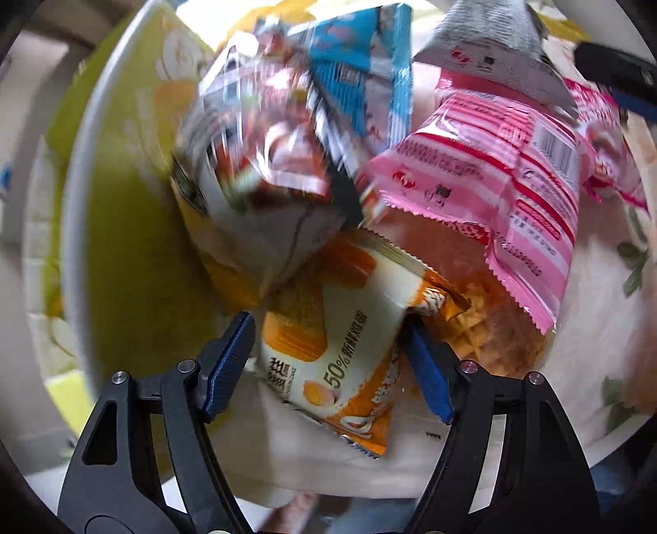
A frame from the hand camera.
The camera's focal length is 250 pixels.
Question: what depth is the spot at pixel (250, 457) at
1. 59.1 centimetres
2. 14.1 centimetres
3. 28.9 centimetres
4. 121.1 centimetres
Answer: 2.

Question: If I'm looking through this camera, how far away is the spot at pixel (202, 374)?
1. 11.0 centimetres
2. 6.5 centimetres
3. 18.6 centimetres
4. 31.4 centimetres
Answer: 2.

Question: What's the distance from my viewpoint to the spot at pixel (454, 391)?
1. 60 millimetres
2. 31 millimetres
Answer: 1.

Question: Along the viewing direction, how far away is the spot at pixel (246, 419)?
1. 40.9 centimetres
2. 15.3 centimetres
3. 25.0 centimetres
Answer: 2.

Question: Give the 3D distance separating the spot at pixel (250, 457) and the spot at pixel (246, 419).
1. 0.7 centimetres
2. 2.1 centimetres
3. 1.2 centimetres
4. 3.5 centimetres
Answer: 4.

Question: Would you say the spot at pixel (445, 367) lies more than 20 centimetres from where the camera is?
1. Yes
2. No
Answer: 2.

